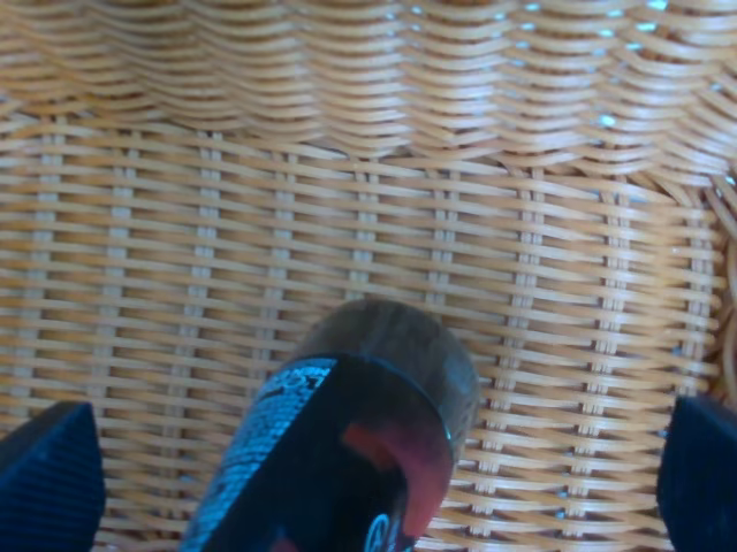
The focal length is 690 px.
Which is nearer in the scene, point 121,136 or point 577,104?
point 577,104

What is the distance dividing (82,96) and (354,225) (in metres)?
0.081

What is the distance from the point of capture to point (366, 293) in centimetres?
18.8

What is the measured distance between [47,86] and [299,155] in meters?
0.069

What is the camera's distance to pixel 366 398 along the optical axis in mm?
130

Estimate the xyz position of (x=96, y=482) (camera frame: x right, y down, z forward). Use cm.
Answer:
(-4.4, 3.3, 11.4)

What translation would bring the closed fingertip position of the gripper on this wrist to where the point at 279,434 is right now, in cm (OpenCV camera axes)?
(-2.0, -0.4, 0.2)

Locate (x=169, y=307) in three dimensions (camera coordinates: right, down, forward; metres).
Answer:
(-0.054, 0.007, 0.193)

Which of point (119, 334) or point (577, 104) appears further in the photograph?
point (119, 334)

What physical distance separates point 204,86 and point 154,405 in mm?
87

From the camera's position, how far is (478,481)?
188mm

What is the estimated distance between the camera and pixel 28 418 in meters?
0.196

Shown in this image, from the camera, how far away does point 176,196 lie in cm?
19.3

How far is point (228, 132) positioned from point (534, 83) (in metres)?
0.084

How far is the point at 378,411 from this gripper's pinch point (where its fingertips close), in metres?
0.012

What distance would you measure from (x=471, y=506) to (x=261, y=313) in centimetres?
7.8

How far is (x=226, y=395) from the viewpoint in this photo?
192mm

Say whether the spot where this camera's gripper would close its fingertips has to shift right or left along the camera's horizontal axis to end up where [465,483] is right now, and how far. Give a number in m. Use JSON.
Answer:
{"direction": "right", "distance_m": 0.023}

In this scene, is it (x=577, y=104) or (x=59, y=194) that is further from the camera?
(x=59, y=194)

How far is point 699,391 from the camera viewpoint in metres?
0.182

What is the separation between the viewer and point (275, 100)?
175mm

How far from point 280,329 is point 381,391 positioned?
0.064 metres

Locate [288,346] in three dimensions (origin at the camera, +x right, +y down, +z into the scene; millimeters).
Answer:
(-21, 18, 190)

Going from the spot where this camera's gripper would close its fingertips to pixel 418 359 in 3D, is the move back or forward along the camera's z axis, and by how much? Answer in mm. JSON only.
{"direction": "forward", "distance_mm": 30}

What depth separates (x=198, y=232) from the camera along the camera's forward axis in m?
0.193
